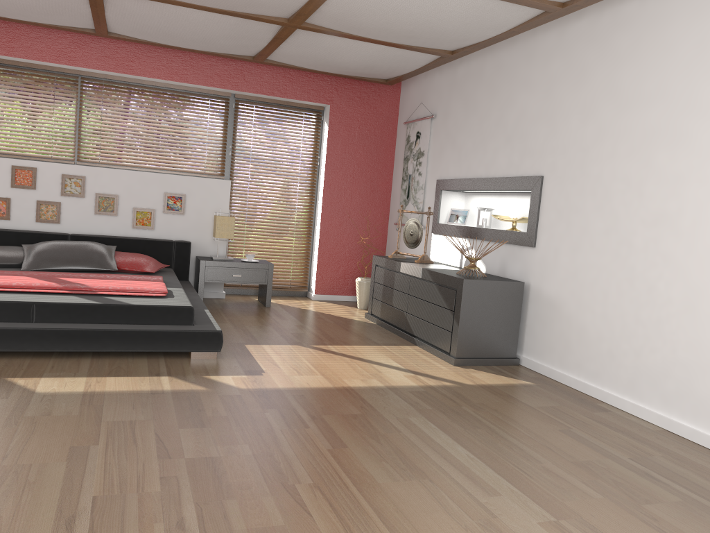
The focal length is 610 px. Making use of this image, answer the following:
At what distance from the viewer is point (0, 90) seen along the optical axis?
222 inches

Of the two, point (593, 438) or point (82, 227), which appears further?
point (82, 227)

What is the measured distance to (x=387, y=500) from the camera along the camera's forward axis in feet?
7.14

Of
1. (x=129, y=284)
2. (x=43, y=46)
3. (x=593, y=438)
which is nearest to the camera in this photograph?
(x=593, y=438)

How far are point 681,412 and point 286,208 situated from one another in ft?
14.9

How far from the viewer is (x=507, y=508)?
2.20 metres

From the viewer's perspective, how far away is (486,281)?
430 cm

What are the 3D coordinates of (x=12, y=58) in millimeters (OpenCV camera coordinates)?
(-3104, -1880, 5567)

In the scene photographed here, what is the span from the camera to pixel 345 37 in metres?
4.86

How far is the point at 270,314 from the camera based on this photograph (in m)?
5.61

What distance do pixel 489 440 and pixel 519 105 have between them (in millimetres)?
2798

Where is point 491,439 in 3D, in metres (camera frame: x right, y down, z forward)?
(0.64, 0.81, 2.88)

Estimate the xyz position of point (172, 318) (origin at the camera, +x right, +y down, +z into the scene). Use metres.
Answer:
(-1.16, 0.33, 3.90)

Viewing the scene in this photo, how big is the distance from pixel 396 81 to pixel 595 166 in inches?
116

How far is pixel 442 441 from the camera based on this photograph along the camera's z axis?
2.81 meters

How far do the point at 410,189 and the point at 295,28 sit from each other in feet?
7.22

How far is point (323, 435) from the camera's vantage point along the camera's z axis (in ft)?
9.01

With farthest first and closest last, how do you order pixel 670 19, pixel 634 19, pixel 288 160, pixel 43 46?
pixel 288 160
pixel 43 46
pixel 634 19
pixel 670 19

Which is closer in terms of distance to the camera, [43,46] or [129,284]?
[129,284]

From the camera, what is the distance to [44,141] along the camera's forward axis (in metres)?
5.82

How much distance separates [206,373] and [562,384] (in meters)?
2.27

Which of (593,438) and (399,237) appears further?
(399,237)

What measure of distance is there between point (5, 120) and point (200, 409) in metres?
4.25
